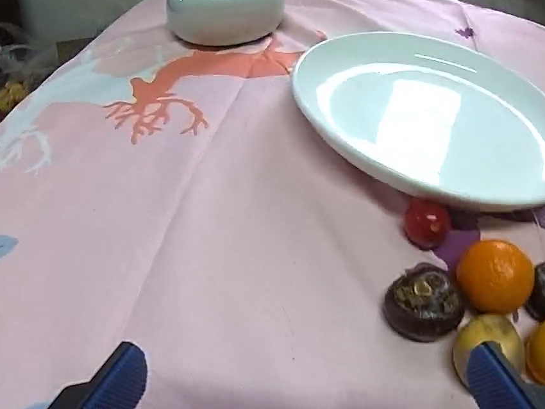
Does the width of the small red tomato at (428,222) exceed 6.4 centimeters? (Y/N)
N
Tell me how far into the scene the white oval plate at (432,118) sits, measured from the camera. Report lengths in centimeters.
32.2 centimeters
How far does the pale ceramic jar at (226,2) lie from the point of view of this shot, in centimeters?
35.3 centimeters
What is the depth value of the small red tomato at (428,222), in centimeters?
22.8 centimeters
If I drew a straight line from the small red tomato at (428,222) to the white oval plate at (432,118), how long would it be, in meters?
0.137 meters
